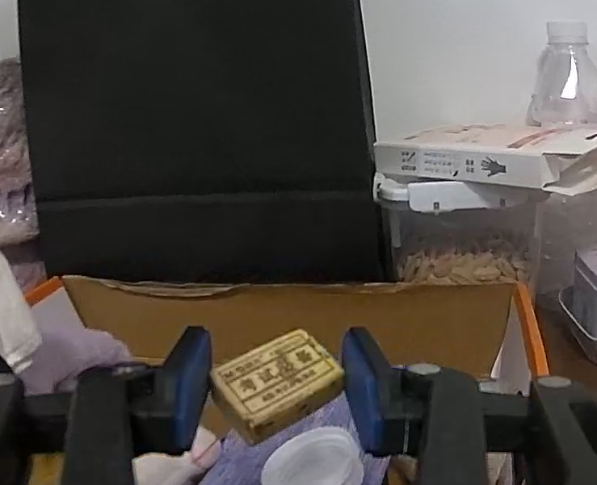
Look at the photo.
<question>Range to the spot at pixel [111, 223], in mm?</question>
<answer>417 millimetres</answer>
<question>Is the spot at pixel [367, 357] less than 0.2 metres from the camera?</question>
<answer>Yes</answer>
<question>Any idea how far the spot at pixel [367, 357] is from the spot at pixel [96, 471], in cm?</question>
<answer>6.5 centimetres</answer>
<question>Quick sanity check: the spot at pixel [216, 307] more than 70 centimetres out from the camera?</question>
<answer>No</answer>
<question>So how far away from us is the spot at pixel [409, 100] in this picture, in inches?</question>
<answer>18.4 inches</answer>
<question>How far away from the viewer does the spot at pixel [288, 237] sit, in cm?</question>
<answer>39.3 centimetres</answer>
